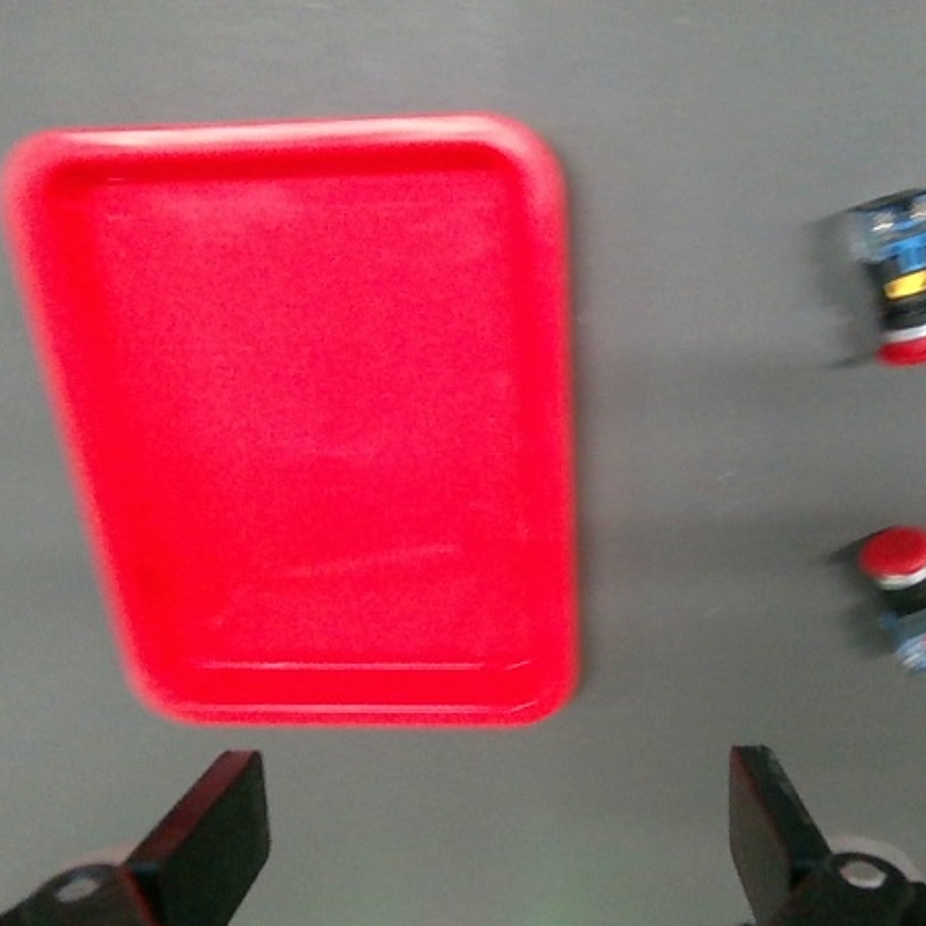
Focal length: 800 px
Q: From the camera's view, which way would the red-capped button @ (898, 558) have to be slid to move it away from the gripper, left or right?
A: Right.
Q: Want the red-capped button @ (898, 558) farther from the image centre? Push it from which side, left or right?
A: Left.
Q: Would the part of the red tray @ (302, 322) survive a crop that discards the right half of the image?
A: Yes.
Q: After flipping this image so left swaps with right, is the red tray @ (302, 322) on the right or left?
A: Right.
